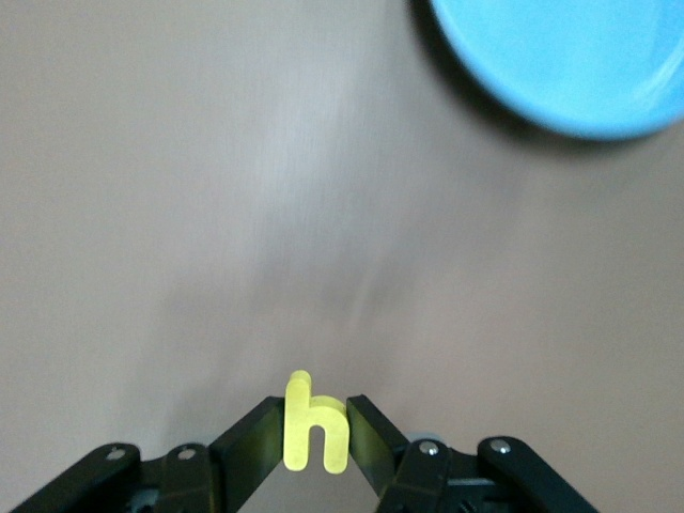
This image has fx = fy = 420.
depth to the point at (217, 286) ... 215 mm
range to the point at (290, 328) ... 220 mm
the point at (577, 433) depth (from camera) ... 243 mm
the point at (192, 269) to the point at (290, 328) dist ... 59 mm
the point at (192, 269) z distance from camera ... 213 mm
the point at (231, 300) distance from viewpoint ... 216 mm
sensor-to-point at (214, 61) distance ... 214 mm
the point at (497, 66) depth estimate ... 226 mm
